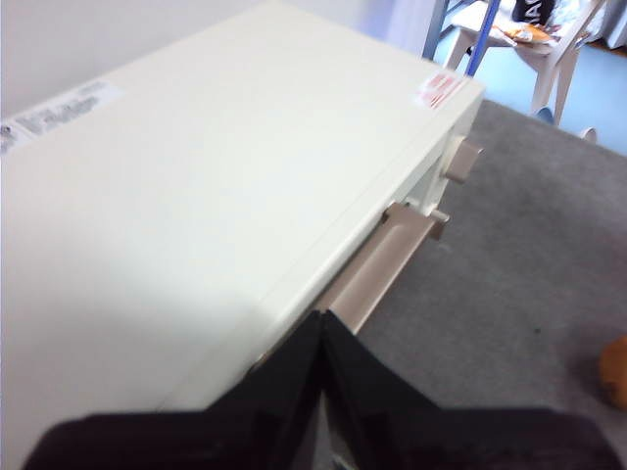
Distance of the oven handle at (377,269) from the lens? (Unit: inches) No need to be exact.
9
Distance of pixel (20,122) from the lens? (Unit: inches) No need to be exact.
10
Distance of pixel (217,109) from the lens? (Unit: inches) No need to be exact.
11
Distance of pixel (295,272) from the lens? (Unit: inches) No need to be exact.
8
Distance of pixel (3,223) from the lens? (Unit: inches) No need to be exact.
8
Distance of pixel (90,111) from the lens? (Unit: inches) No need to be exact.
10
